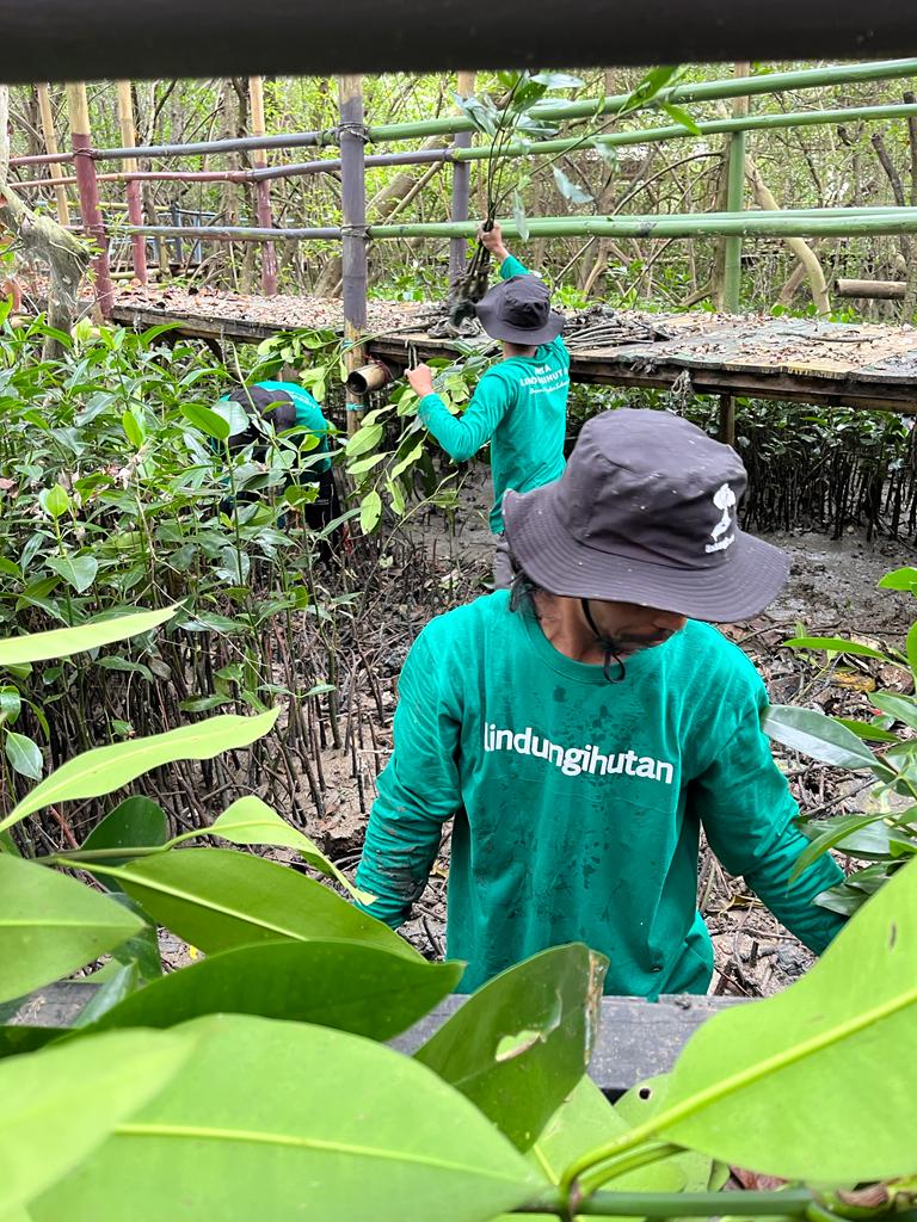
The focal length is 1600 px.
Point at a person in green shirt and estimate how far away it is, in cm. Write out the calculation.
Pixel: (597, 727)
Edge pixels: (553, 943), (660, 414)
Size in the image = √((660 - 553)² + (943 - 414)²) = 540 px
Actual size ≈ 65.0 cm
Depth = focal length × actual size / size in the image = 1600 × 65.0 / 540 = 192.6 cm
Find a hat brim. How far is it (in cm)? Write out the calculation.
Pixel: (640, 576)
Edge pixels: (508, 538), (776, 594)
Size in the image = √((776 - 508)² + (594 - 538)²) = 274 px
Actual size ≈ 30.7 cm
Depth = focal length × actual size / size in the image = 1600 × 30.7 / 274 = 179.3 cm
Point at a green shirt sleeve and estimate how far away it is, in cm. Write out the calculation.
Pixel: (413, 790)
Edge pixels: (389, 924), (423, 635)
Size in the image = √((423 - 389)² + (924 - 635)²) = 291 px
Actual size ≈ 36.1 cm
Depth = focal length × actual size / size in the image = 1600 × 36.1 / 291 = 198.5 cm
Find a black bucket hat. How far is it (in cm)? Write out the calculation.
Pixel: (647, 523)
Edge pixels: (508, 492), (788, 562)
Size in the image = √((788 - 508)² + (562 - 492)²) = 289 px
Actual size ≈ 32.4 cm
Depth = focal length × actual size / size in the image = 1600 × 32.4 / 289 = 179.4 cm
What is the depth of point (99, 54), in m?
0.92
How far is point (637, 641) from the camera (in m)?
1.86
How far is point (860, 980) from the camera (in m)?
0.94
